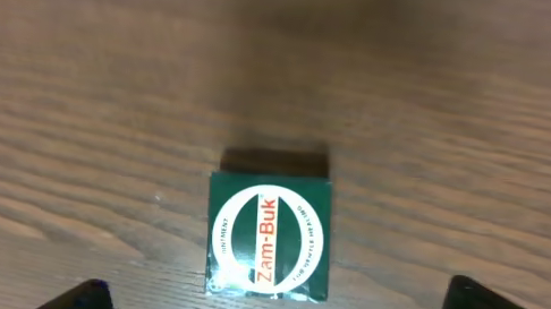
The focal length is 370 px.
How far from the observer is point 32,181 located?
21.6 cm

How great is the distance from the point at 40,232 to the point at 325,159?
0.578 feet

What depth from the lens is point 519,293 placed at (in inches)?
8.00

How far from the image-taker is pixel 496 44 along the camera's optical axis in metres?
0.202

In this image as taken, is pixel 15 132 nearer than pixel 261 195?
No

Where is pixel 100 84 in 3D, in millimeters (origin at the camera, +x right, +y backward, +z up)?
(-102, -213, 41)

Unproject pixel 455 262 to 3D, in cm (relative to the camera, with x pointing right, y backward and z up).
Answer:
(10.0, -20.5, -6.0)

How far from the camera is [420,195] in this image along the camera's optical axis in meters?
0.205

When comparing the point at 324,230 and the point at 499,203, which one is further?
the point at 499,203

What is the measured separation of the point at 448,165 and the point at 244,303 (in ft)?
0.458

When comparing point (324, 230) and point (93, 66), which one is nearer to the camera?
point (324, 230)

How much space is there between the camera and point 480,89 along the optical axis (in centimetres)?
20.2

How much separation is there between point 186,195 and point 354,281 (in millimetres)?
108

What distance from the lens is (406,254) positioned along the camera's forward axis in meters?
0.206

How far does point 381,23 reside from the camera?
0.205 metres

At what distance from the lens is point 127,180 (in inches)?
8.40

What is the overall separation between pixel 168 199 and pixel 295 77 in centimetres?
10.1

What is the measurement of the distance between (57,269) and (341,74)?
204mm

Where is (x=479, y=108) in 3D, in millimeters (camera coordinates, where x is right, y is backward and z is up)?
(111, -203, 25)

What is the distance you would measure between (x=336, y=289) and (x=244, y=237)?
6.6 cm

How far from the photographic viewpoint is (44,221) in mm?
216
